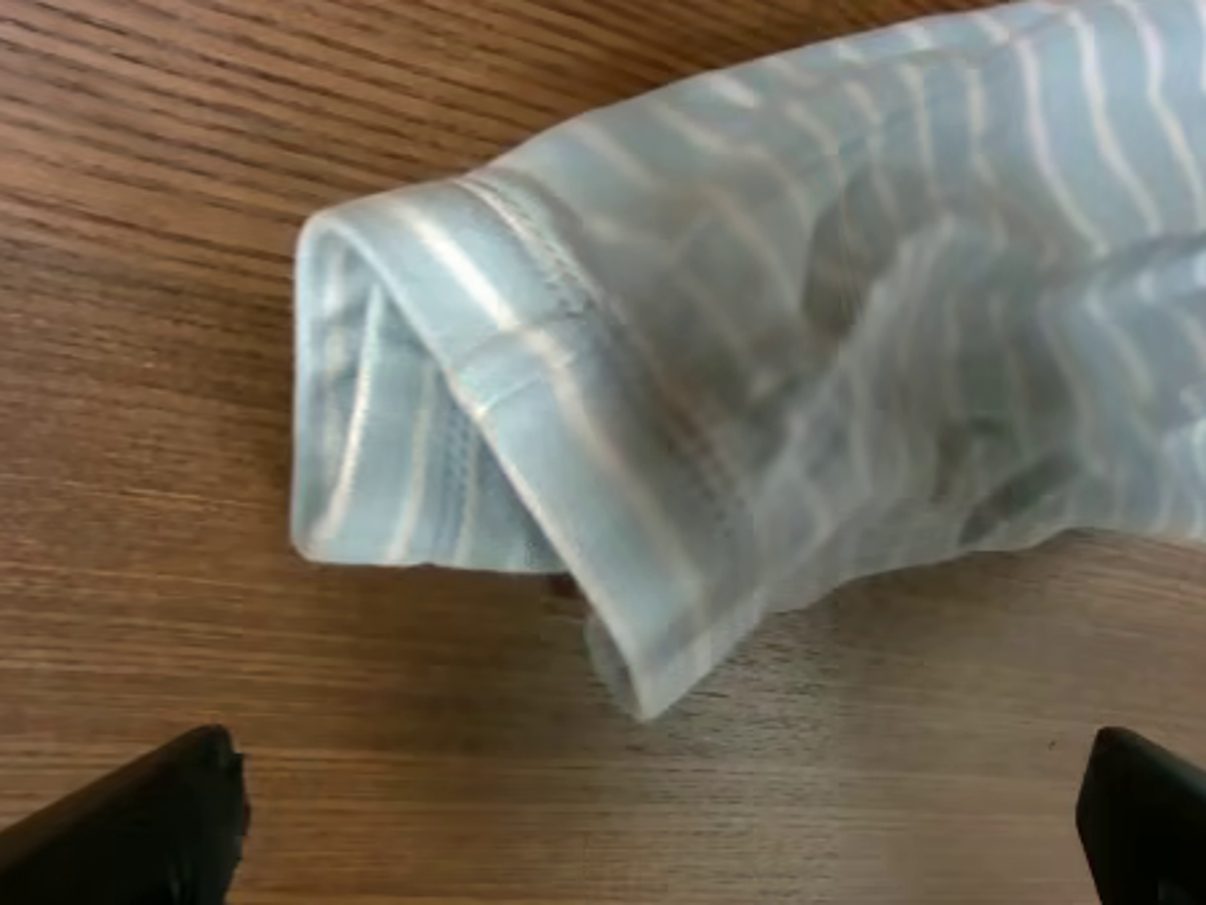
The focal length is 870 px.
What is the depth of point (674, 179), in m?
0.12
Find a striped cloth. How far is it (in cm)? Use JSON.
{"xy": [1020, 272], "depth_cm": 14.6}
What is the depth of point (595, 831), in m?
0.19
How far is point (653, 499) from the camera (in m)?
0.14
